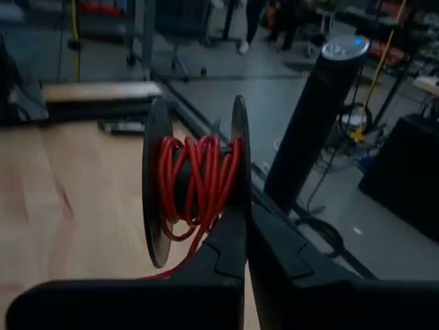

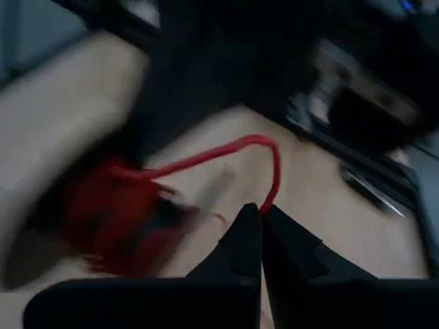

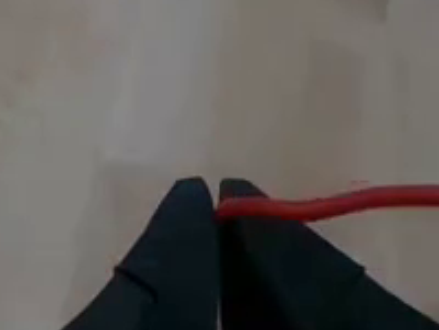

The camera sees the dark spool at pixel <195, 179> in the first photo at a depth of one hundred fifteen millimetres.
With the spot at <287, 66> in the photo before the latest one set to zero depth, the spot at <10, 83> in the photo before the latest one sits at two hundred ninety-eight millimetres.
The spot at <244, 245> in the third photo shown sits eighty-one millimetres from the camera.
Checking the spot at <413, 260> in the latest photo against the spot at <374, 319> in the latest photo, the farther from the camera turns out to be the spot at <413, 260> in the latest photo.
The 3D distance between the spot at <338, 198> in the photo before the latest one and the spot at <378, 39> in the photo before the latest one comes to four hundred seventy-four millimetres.
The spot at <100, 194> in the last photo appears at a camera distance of two hundred ninety-seven millimetres.
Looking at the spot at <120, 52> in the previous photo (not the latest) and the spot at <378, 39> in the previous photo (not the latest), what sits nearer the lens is the spot at <378, 39> in the previous photo (not the latest).
